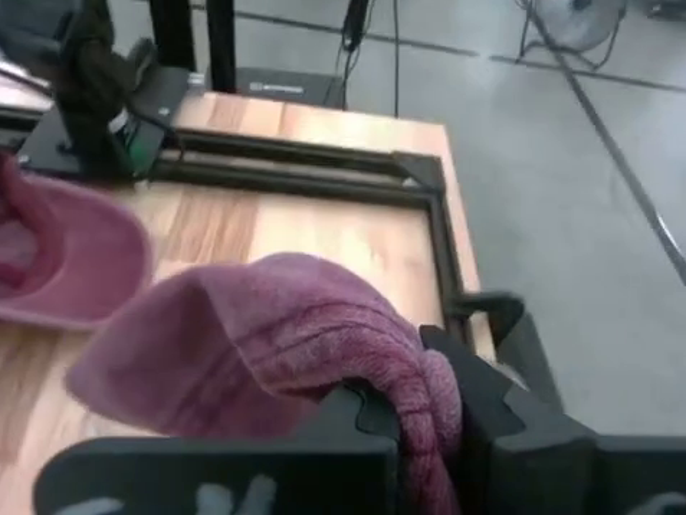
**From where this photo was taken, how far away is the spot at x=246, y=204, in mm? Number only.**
507

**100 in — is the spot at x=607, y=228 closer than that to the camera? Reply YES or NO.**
YES

